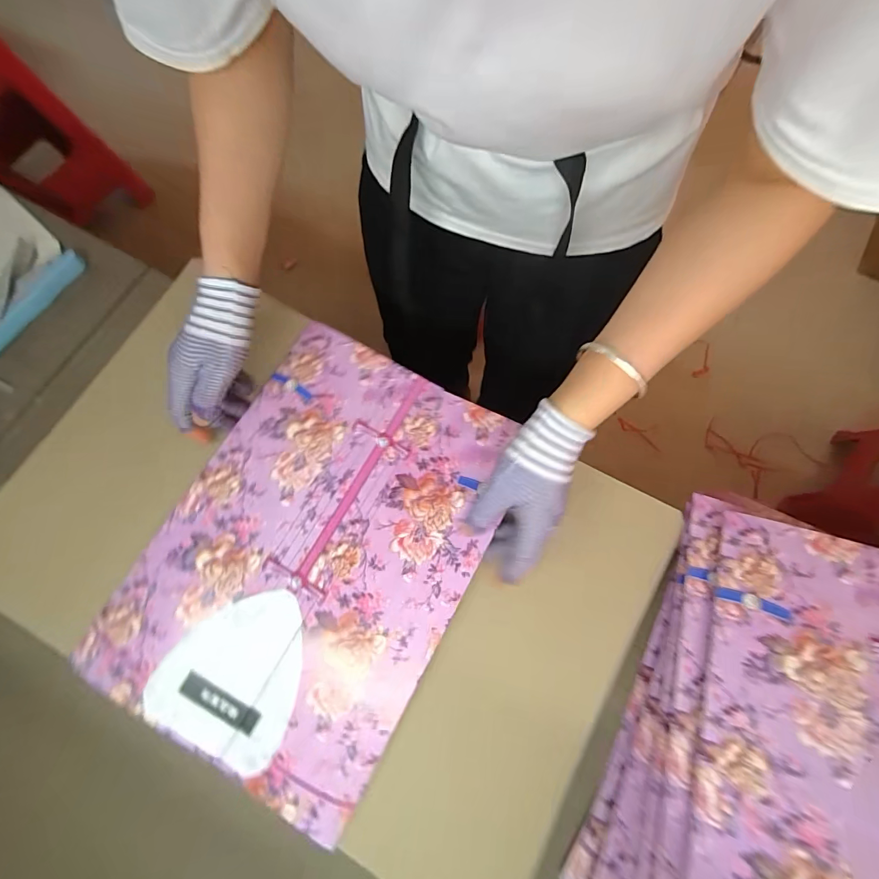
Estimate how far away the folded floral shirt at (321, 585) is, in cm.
38.2
